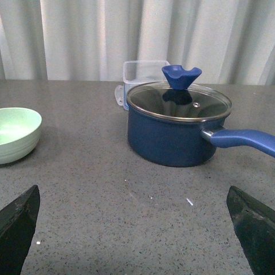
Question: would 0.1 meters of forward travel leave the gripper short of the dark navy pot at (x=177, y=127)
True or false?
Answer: True.

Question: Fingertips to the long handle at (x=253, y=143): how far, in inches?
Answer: Roughly 9.1 inches.

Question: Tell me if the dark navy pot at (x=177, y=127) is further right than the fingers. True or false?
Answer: True.

